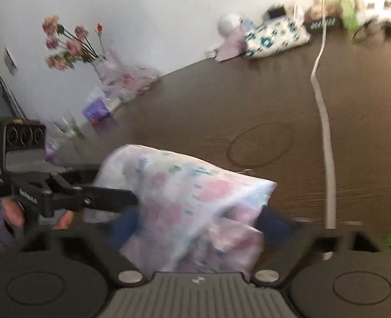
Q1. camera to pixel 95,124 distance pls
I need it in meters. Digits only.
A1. 0.879

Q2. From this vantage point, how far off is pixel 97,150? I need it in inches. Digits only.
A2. 22.6

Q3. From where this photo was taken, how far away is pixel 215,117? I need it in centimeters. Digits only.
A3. 36.9

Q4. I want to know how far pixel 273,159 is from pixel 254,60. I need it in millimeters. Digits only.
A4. 399

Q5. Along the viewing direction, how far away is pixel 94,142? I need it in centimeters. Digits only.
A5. 65.1

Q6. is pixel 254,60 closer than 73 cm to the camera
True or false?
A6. True.

